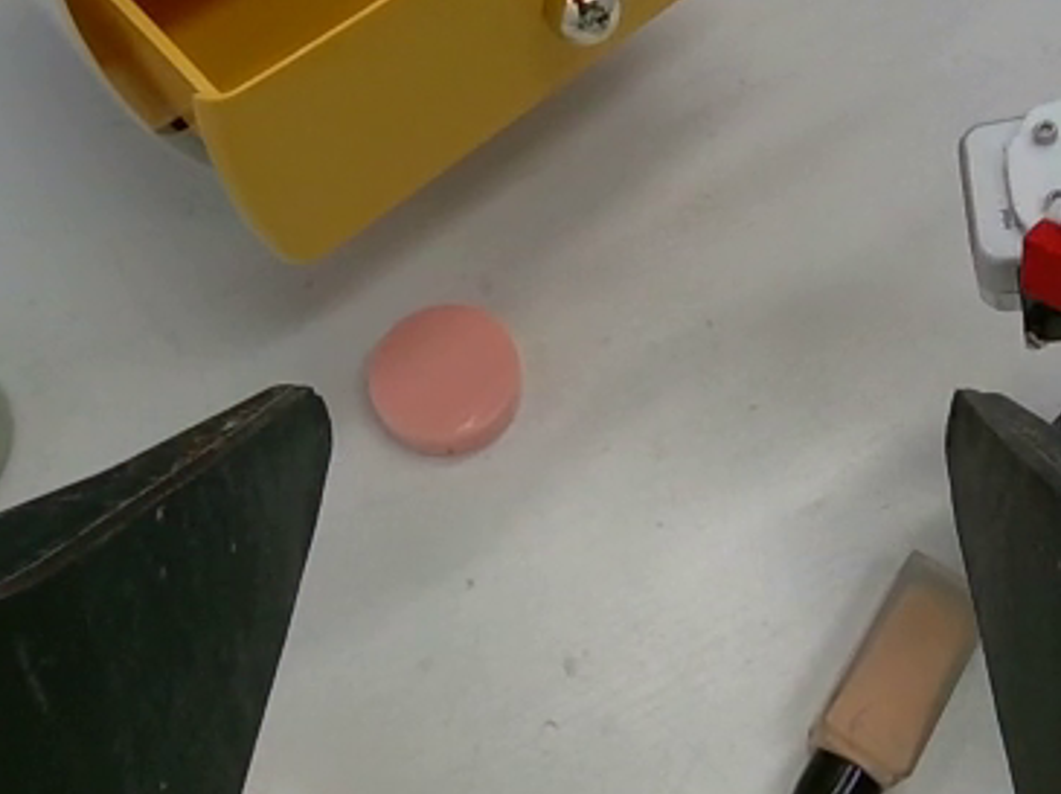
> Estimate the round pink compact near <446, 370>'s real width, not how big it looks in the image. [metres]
0.055 m
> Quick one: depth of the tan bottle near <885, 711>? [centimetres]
35.0 cm
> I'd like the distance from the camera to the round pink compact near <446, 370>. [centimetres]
41.8 cm
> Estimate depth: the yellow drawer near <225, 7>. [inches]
15.1 in
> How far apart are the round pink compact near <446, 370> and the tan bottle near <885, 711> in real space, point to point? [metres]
0.191 m
